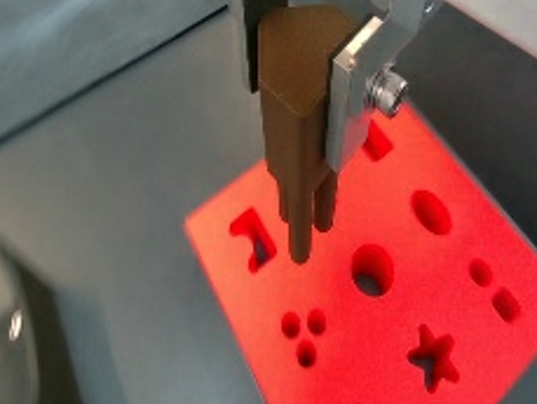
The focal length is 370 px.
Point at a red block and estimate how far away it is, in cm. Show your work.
Pixel: (406, 325)
Opposite edges: (261, 388), (492, 203)
Size in pixels = sqrt((492 - 261)^2 + (388 - 203)^2) = 296 px
Physical size: about 22.8 cm
Distance = focal length * physical size / size in pixels = 370 * 22.8 / 296 = 28.5 cm
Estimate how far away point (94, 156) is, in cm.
42.0
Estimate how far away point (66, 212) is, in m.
0.391
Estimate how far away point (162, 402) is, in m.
0.310
